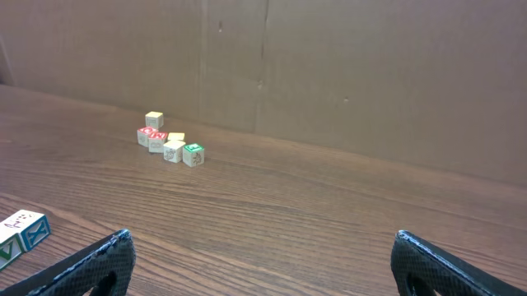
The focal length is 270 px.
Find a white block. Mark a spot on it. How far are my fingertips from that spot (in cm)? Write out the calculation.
Where the fingertips would meet: pixel (260, 244), depth ≈ 9.5 cm
White block: pixel (173, 147), depth ≈ 48.3 cm
Ahead = object depth − fingertip depth = 48.3 − 9.5 = 38.8 cm
Right of the fingertips ≈ -15.9 cm
Down from the fingertips ≈ -3.3 cm
Distance = √(ahead² + right² + down²) = √(38.8² + (-15.9)² + (-3.3)²) = 42.1 cm
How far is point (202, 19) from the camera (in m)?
0.581
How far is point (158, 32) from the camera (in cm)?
61.9
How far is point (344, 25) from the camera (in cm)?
51.5
